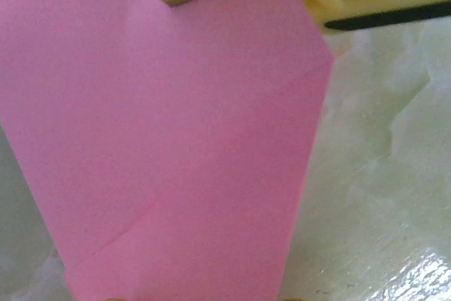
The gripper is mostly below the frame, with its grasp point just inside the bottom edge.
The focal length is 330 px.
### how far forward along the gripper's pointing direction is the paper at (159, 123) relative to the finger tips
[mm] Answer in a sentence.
The forward distance from the fingertips along the tool axis to the paper at (159, 123) is 44 millimetres.

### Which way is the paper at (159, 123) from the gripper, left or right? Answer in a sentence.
The paper at (159, 123) lies to the gripper's left.

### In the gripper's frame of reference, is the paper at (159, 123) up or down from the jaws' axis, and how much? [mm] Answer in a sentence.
The TCP, moving up or down in the gripper frame to center on the paper at (159, 123), needs to go 37 millimetres up.

